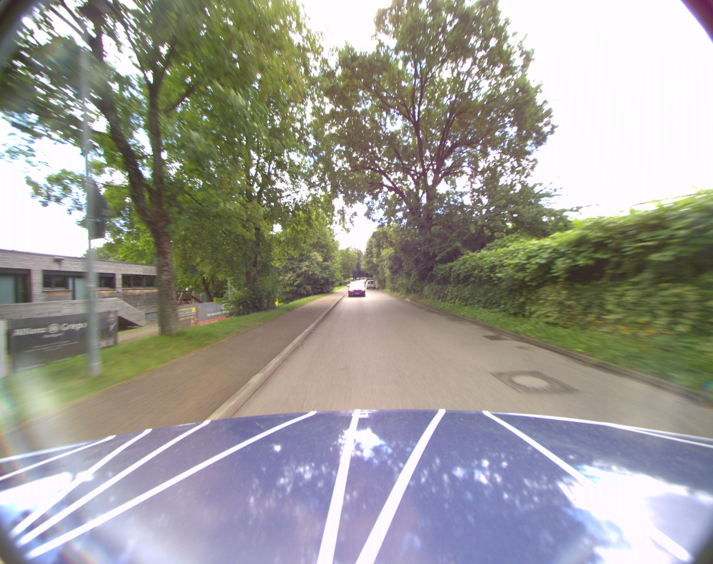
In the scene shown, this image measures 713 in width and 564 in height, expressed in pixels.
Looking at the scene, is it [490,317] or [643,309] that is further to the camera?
[490,317]

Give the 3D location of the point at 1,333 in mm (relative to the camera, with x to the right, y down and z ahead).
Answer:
(-11016, 1511, 7734)

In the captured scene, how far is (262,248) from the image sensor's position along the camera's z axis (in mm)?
16209

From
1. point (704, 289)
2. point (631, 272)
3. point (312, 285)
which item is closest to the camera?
point (704, 289)

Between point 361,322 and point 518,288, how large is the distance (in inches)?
226

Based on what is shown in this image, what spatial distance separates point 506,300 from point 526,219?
6.29 m

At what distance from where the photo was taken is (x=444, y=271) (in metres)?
14.0

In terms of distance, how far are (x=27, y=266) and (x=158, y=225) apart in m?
12.5

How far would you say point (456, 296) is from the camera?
1216 centimetres

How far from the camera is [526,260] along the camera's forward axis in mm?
6836

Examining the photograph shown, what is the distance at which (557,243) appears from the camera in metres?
6.30

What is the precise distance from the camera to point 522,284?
7.11 meters

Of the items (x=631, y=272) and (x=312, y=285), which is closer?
(x=631, y=272)

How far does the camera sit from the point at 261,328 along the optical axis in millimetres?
8989

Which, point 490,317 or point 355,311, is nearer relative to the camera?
point 490,317

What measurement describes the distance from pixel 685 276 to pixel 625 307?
847 millimetres

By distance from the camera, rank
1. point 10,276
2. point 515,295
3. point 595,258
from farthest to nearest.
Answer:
point 10,276 → point 515,295 → point 595,258

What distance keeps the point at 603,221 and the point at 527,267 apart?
2111 millimetres

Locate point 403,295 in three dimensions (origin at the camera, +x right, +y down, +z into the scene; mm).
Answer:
(4478, 993, 24559)

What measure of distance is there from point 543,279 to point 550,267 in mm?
505

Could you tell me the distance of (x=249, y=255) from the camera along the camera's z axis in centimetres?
1182

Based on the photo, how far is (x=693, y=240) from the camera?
357cm

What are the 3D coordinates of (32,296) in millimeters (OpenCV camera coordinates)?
(-16040, 581, 12355)
